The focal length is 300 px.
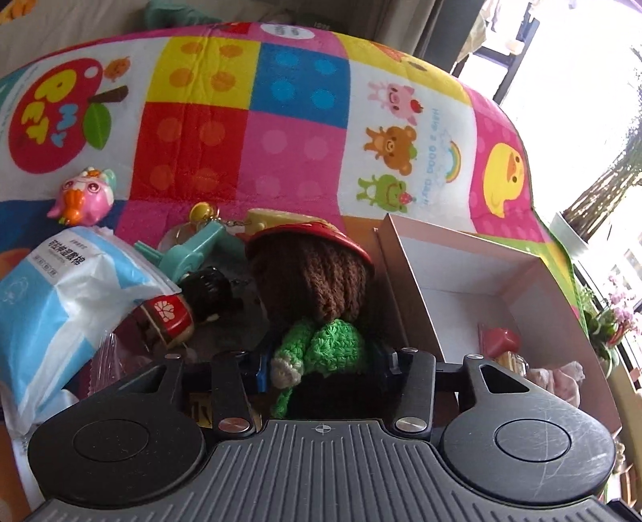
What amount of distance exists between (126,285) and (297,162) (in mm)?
194

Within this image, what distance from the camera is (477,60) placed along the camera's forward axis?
2.064 metres

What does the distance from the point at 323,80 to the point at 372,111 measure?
6.3cm

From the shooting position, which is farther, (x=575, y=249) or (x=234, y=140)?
(x=575, y=249)

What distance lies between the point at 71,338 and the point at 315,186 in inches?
9.47

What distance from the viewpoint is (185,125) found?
22.4 cm

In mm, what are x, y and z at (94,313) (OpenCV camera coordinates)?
(-112, 23, 115)

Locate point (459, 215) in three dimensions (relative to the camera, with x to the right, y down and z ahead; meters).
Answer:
(0.179, -0.067, 0.364)

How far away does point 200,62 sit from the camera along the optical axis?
21.9 centimetres

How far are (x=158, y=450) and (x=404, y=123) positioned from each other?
13.79 inches

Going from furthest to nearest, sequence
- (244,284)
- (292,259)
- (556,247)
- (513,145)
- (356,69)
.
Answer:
1. (556,247)
2. (513,145)
3. (356,69)
4. (244,284)
5. (292,259)

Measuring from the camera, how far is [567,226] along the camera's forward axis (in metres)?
1.194

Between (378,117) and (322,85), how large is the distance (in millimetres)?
71

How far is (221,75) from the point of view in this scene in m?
0.227

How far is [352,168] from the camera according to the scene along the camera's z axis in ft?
0.966

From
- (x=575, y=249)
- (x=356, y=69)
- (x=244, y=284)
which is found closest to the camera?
(x=244, y=284)

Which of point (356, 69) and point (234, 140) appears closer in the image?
point (234, 140)

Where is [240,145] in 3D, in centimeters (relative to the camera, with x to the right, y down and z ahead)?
(-7.4, -10.8, 24.7)

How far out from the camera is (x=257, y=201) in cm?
26.1

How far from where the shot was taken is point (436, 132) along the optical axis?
1.064 ft

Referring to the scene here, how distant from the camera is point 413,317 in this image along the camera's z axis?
136 millimetres

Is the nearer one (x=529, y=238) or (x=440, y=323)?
(x=440, y=323)

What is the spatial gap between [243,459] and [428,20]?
821 millimetres
